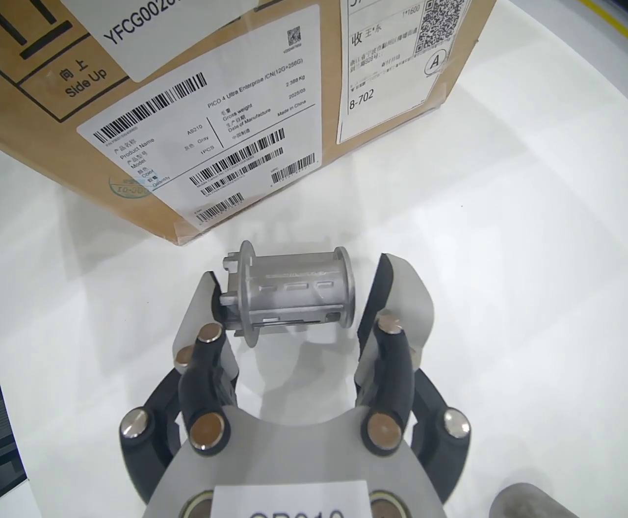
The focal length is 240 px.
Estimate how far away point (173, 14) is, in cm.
6.5
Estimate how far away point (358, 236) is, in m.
0.17
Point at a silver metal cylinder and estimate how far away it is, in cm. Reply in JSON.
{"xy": [300, 288], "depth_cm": 11.6}
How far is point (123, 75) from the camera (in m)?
0.07
